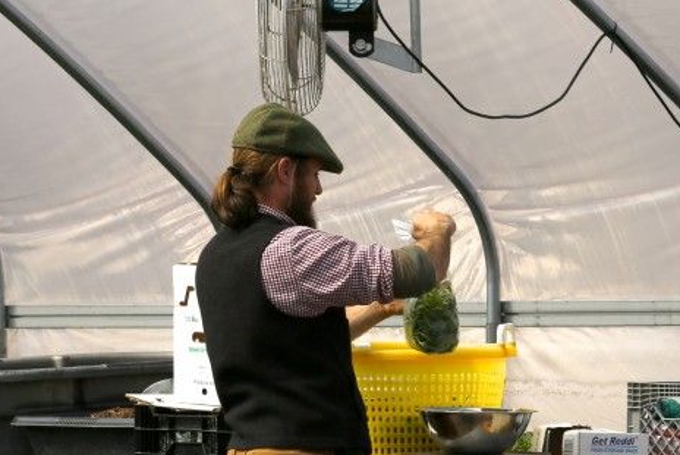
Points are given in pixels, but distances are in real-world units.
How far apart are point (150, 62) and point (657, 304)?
3074 millimetres

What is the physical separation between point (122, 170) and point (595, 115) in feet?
12.2

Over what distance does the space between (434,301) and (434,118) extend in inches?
175

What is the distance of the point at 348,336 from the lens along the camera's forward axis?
321 inches

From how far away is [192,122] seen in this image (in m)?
14.9

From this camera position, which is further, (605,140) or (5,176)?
(5,176)

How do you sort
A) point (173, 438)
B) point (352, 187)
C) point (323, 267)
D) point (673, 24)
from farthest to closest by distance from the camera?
1. point (352, 187)
2. point (673, 24)
3. point (173, 438)
4. point (323, 267)

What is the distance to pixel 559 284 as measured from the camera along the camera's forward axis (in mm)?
12997

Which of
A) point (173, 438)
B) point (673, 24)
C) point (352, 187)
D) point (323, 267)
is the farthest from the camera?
point (352, 187)

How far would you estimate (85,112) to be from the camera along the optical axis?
50.7 feet

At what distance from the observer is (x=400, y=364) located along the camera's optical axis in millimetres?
8998

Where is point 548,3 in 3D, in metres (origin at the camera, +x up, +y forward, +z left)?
(0.69, 12.24, -0.64)

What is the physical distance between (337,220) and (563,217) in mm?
1665

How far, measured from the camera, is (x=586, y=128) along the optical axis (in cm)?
1245

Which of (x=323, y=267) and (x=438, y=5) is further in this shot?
(x=438, y=5)

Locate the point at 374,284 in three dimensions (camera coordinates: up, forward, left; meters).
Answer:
(-0.11, 7.84, -0.07)

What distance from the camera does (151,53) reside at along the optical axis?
14602mm

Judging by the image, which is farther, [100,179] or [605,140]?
[100,179]

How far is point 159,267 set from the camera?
51.6 ft

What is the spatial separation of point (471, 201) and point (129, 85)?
197cm

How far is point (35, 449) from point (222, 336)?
2909 mm

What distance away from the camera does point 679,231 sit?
480 inches

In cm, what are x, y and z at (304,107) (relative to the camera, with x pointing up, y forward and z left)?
(29, 968, 9)
